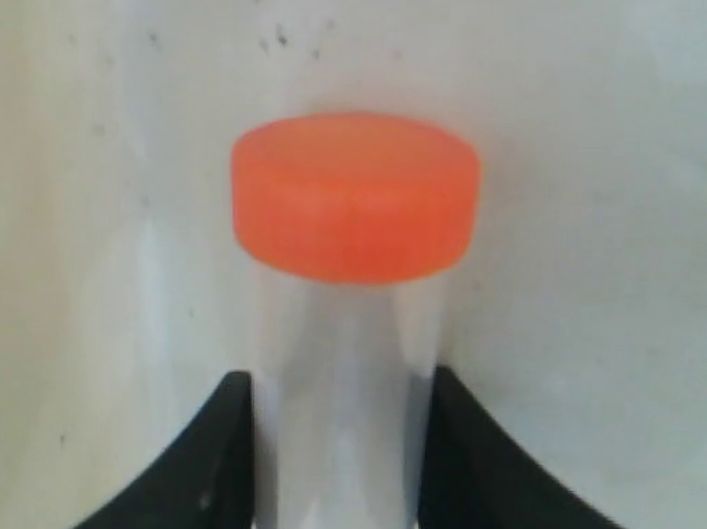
The picture puts the round orange screw cap seen at (354, 202) at a depth of 3.1 inches.
The picture puts the spot at (518, 73) at a depth of 3.8 inches.
The picture puts the spot at (643, 18) at a depth of 3.6 inches.
The picture puts the spot at (101, 466) at a depth of 5.2 inches.
The picture puts the spot at (473, 354) at a depth of 4.7 inches.
The picture puts the spot at (345, 406) at a depth of 3.9 inches.
From where the picture was taken, the spot at (665, 302) is about 4.3 inches away.
